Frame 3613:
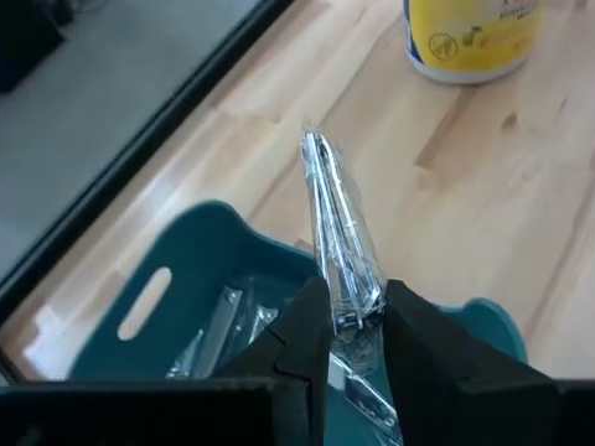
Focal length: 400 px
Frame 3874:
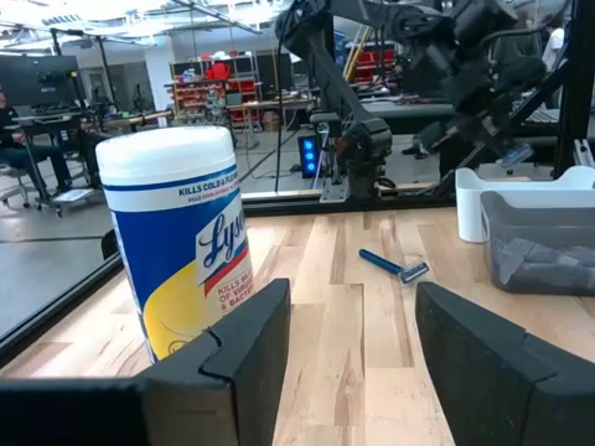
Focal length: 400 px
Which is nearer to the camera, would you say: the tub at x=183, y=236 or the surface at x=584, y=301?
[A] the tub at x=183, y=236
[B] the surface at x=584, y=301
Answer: A
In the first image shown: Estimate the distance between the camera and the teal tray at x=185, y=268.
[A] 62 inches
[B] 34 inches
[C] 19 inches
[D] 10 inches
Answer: D
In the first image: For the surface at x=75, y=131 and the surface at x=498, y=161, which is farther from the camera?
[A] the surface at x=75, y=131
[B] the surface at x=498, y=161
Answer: A
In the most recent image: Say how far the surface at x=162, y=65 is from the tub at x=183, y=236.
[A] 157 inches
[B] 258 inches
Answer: A
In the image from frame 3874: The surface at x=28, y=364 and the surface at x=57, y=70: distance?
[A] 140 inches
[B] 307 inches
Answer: A
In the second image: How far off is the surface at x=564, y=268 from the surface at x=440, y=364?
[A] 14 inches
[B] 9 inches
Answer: A
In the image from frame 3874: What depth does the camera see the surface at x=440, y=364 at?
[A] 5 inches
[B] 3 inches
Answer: B
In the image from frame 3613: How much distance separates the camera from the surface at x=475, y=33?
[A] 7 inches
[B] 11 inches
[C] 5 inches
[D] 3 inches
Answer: B
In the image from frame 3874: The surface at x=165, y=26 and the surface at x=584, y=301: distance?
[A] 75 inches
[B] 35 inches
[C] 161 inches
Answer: C
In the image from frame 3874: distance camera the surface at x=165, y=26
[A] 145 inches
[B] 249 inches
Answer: A
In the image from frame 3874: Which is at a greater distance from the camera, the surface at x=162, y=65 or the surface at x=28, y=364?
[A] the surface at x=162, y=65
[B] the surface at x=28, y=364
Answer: A
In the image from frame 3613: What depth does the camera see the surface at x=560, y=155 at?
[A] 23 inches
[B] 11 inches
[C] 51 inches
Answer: B
